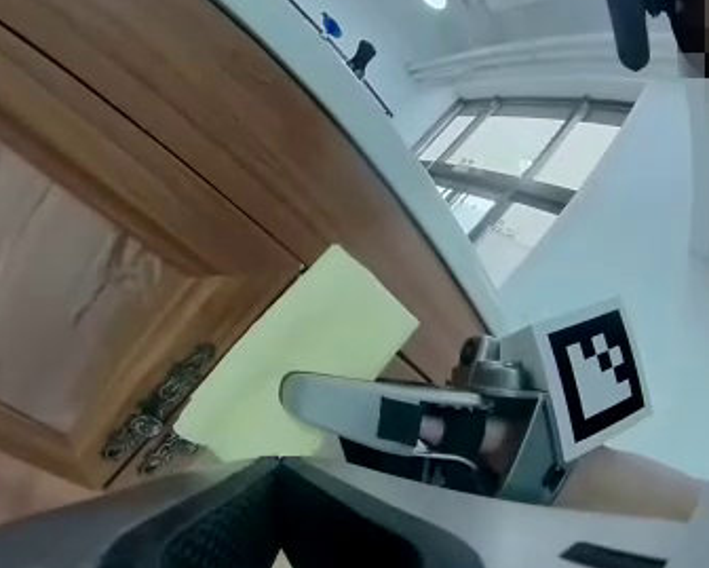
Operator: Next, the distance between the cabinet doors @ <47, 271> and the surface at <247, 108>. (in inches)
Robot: 5.9 inches.
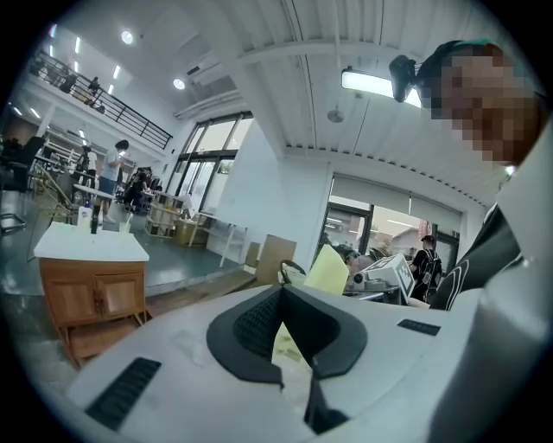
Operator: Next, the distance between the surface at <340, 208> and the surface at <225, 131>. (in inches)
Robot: 173.6 inches.
